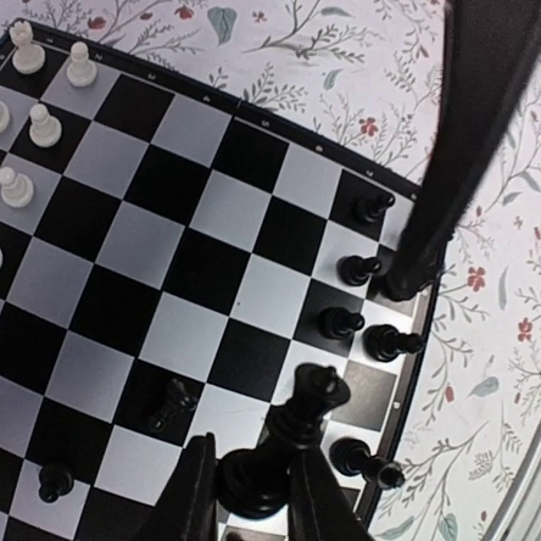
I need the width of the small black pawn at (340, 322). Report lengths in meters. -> Around 0.014 m, I'd say.
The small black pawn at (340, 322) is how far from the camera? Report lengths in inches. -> It's roughly 7.4 in from the lens.
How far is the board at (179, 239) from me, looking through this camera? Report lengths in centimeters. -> The camera is 18.7 cm from the board at (179, 239).
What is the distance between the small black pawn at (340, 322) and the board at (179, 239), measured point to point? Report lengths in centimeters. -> It comes to 8.4 cm.
